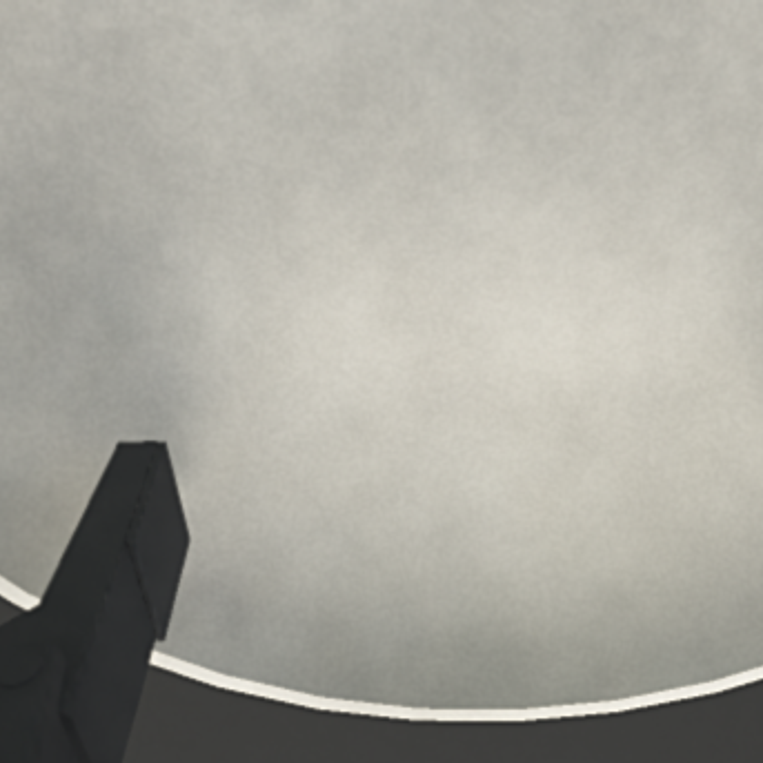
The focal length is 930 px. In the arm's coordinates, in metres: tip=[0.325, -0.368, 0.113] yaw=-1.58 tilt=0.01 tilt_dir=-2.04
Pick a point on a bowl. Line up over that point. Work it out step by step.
Bowl: at (461, 308)
Going straight down, the gripper lands at: (486, 367)
Offset right in the picture ≈ -0.004 m
Offset up in the picture ≈ 0.012 m
Picture right, in the arm's axes = (cos(yaw), sin(yaw)) = (cos(-1.58), sin(-1.58)) = (-0.009, -1.000)
Picture up, in the arm's axes = (-sin(yaw), cos(yaw)) = (1.000, -0.009)
Move = offset right × picture right + offset up × picture up = -0.004 × (-0.009, -1.000) + 0.012 × (1.000, -0.009) = (0.012, 0.004) m
New position = tip + move = (0.325, -0.368) + (0.012, 0.004) = (0.337, -0.364) m
Length of the move = √(0.012² + 0.004²) = 0.013 m
Lined up before moving (within 0.02 m)? 0.013 < 0.02, so yes
